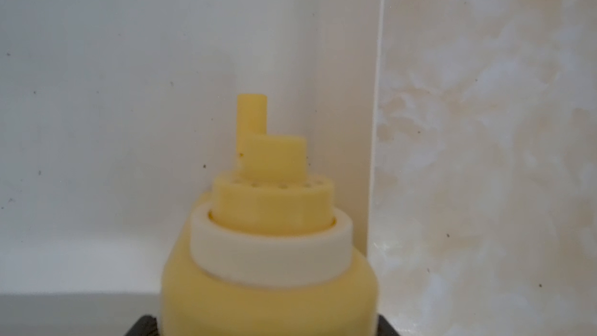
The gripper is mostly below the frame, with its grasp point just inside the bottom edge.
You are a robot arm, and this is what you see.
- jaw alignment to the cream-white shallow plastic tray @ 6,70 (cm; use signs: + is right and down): -9.7, -5.9
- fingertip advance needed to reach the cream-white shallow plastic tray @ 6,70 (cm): 6.0
